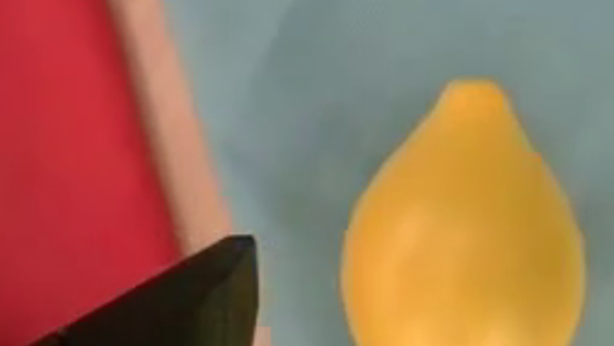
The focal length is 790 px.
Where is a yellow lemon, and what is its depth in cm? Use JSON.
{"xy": [460, 262], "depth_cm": 12.9}
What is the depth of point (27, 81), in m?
0.163
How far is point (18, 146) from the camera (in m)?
0.164
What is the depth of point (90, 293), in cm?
16.5
